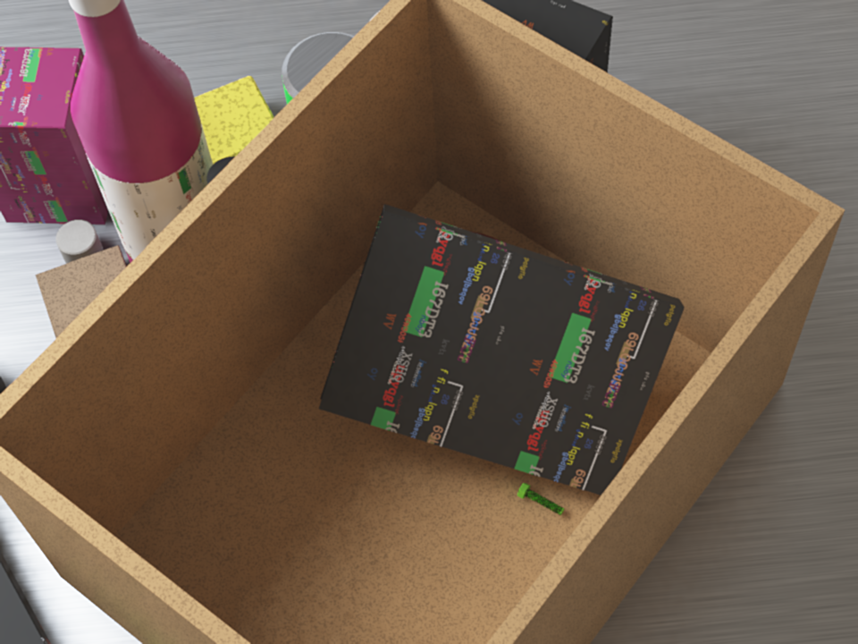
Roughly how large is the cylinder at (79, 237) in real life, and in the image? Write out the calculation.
True size ~ 2.9 cm
Opposite edges: (57, 246), (96, 232)
Size in the image = sqrt((96 - 57)**2 + (246 - 232)**2) = 41 px
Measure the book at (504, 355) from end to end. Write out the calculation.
True size ~ 19.9 cm
Opposite edges: (350, 306), (647, 401)
Size in the image = sqrt((647 - 350)**2 + (401 - 306)**2) = 312 px
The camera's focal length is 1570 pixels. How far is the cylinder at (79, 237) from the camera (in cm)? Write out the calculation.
Distance from the camera = focal length * true size / size in the image = 1570 * 2.9 / 41 = 111.0 cm
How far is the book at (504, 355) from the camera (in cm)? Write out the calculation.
Distance from the camera = focal length * true size / size in the image = 1570 * 19.9 / 312 = 100.1 cm
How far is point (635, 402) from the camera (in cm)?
99.7
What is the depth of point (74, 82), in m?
1.063
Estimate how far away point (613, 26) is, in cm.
122.2
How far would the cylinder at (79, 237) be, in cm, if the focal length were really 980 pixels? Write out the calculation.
Distance from the camera = focal length * true size / size in the image = 980 * 2.9 / 41 = 69.3 cm
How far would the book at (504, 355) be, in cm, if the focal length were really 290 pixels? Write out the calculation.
Distance from the camera = focal length * true size / size in the image = 290 * 19.9 / 312 = 18.5 cm
